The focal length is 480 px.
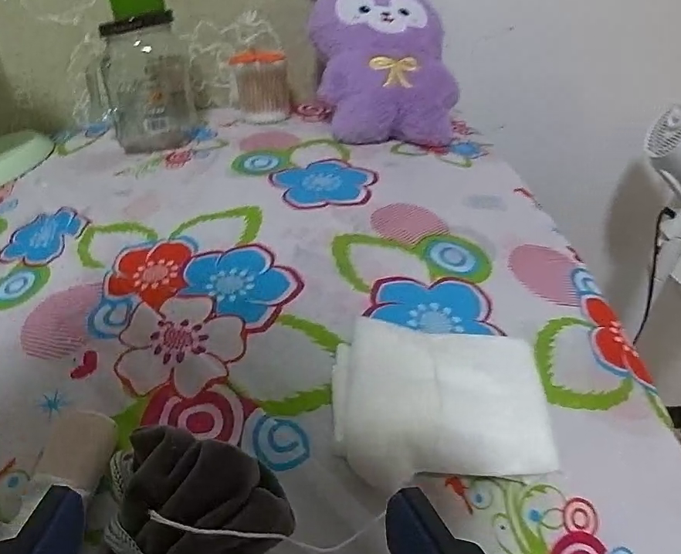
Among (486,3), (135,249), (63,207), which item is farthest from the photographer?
(486,3)

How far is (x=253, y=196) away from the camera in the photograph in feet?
1.145

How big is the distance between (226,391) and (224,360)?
0.020m

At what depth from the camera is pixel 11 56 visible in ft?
1.537

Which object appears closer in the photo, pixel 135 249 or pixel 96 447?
pixel 96 447

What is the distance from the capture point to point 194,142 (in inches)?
17.91

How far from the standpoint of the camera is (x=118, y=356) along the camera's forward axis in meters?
0.214

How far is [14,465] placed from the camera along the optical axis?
0.157m

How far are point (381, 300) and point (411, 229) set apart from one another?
8.0 cm

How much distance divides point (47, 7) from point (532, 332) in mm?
615

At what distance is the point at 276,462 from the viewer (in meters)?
0.172

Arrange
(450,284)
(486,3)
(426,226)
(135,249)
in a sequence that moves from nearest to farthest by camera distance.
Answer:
(450,284) < (135,249) < (426,226) < (486,3)

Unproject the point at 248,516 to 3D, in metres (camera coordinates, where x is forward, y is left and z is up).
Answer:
(0.113, 0.023, -0.063)

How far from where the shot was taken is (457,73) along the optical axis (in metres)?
0.552

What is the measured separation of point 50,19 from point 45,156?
191 millimetres

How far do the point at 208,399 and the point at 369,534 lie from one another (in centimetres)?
9.1

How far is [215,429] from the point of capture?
0.182m

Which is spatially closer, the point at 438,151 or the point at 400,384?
the point at 400,384

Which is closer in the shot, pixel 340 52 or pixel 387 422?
pixel 387 422

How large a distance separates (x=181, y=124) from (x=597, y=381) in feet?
1.355

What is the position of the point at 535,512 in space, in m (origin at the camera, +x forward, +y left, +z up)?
(0.159, -0.081, -0.085)

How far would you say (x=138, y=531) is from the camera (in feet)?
0.360

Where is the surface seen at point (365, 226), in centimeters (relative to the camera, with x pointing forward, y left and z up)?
(31.6, -1.7, 3.3)
